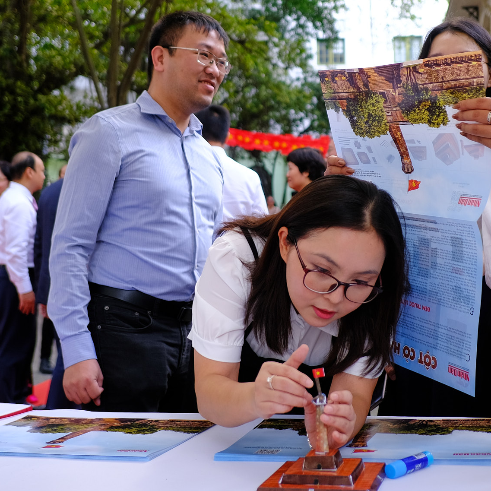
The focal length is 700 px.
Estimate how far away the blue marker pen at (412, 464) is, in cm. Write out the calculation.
Edge pixels: (385, 473), (432, 455)
Physical span across the view ≈ 8.8 cm
Span in pixels = √((432 - 385)² + (473 - 455)²) = 50 px
Depth = focal length · physical span / span in pixels = 700 · 8.8 / 50 = 123.2 cm
